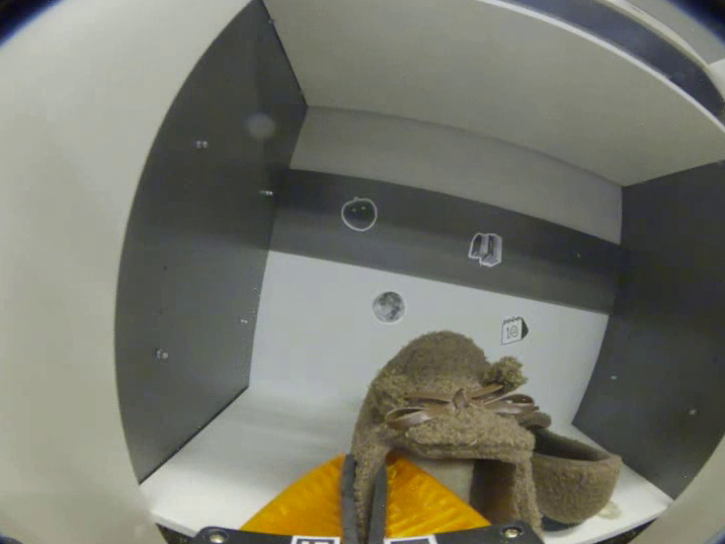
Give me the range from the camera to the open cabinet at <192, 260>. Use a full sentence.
As far as I can tell, the open cabinet at <192, 260> is 9.1 inches from the camera.

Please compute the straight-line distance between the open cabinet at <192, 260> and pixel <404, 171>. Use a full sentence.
The direct distance between the open cabinet at <192, 260> and pixel <404, 171> works out to 11.8 inches.

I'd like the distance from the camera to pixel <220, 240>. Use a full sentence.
Relative to the camera, pixel <220, 240> sits at a depth of 10.8 inches.

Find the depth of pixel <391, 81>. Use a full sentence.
Pixel <391, 81> is at a depth of 13.1 inches.

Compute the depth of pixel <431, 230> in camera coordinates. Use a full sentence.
The camera's distance to pixel <431, 230> comes out to 16.3 inches.

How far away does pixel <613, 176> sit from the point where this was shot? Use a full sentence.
The camera depth at pixel <613, 176> is 14.8 inches.

